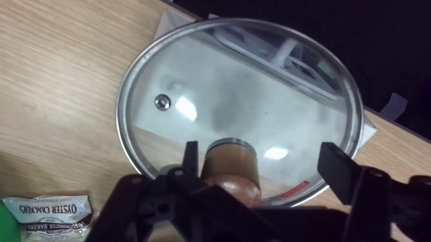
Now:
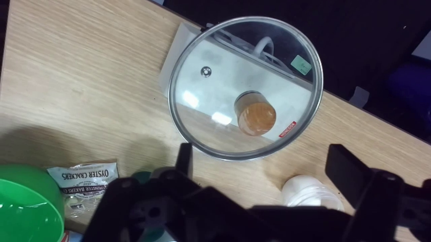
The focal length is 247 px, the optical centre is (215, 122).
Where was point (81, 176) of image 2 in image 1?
[43, 210]
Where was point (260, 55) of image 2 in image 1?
[283, 63]
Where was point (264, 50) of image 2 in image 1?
[290, 55]
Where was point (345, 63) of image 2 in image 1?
[381, 67]
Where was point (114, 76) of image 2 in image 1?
[76, 87]
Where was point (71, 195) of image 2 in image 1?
[32, 232]
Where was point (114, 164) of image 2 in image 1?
[85, 197]
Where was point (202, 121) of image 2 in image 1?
hidden
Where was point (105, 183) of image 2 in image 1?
[73, 219]
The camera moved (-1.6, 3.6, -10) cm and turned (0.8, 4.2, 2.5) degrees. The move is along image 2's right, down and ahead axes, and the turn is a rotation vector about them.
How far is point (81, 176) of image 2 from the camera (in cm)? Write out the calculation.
In image 1: (43, 210)
Lens distortion: small
With the camera's turn undone = (43, 210) rotated by (-0.8, -4.2, -2.5) degrees = (18, 227)
Disparity in x = 18 - 81 = -63 px
Pixels from centre = 18 - 215 = -197 px
Depth = (focal length × move right - pixels from centre × move ahead) / disparity = (247 × (-1.6) - (-197) × (-10)) / (-63) = (-395.2 - 1970) / (-63) = -2365.2 / (-63) = 37.5 cm
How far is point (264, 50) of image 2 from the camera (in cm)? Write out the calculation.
In image 1: (290, 55)
Lens distortion: small
With the camera's turn undone = (290, 55) rotated by (-0.8, -4.2, -2.5) degrees = (268, 57)
Disparity in y = 57 - 50 = 7 px, too small to triangulate
Estimated depth ≈ 30.9 cm
